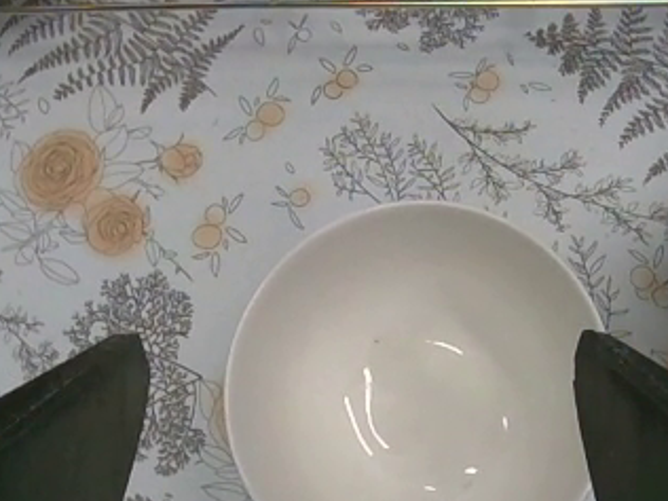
Would you say the spot at (127,94) lies more than 600 mm from where the camera is?
Answer: No
Is the gap between the camera and the spot at (218,277) smaller than 200 mm?
Answer: No
Depth estimate for the spot at (641,9), please. Use millimetres. Roughly is fine.
Answer: It's roughly 348 mm from the lens.
How much distance separates the camera from the spot at (529,459)? Use millimetres. Roughly is fine.
Answer: The depth is 290 mm.
I'm wondering how far the spot at (218,277) is from the spot at (641,9). Use millimetres. Roughly is fine.
Answer: Around 212 mm, point to point.
From this vantage point, how far off is the spot at (223,170)? Use millimetres. Roughly is fine.
Answer: 360 mm from the camera.
I need the actual distance from the spot at (529,459) to the spot at (163,248), not the on-screen one. Use millimetres. Roughly is fine.
Answer: Just about 171 mm.
